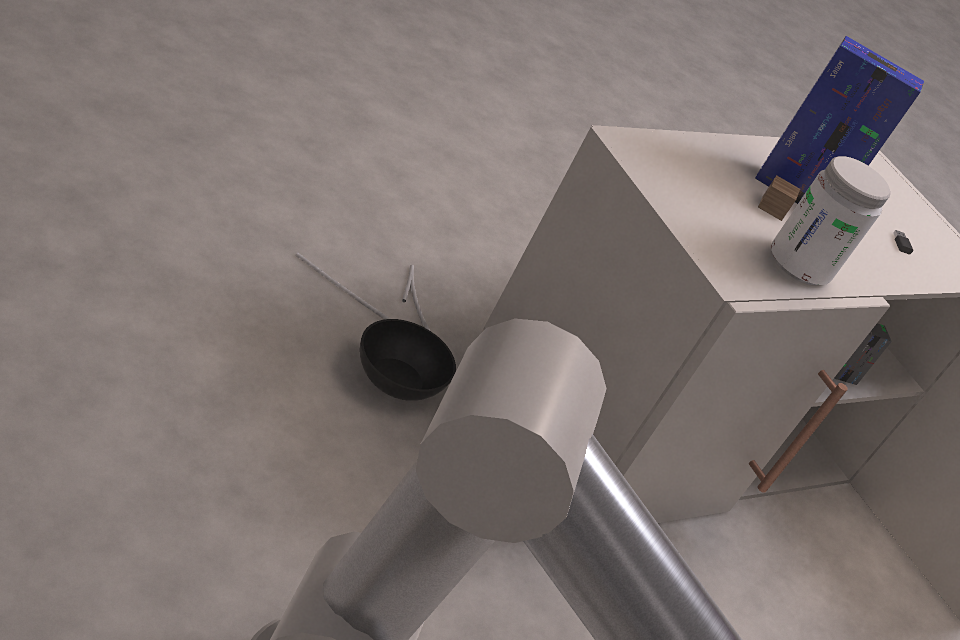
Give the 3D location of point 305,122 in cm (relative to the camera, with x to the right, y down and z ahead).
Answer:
(-24.0, -27.1, 178.4)

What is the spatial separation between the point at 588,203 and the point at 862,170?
0.28 meters

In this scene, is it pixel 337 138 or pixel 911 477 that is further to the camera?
pixel 337 138

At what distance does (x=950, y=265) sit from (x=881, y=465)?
29.6 cm

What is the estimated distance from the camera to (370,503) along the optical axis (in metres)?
1.32

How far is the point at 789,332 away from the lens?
127.0cm

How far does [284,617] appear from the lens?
102.8 cm

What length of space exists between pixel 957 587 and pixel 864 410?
23.7cm

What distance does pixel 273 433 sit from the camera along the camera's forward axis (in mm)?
1336

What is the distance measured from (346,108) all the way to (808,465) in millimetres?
804

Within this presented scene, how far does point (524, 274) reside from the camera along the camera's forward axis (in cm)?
145.9

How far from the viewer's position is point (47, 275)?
4.516 feet

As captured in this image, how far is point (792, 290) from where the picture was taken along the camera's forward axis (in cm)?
126.7

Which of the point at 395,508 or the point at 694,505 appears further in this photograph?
the point at 694,505

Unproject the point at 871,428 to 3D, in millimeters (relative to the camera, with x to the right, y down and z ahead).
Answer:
(488, 135, 1619)

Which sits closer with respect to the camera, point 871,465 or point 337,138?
point 871,465

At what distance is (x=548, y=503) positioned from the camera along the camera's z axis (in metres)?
0.85
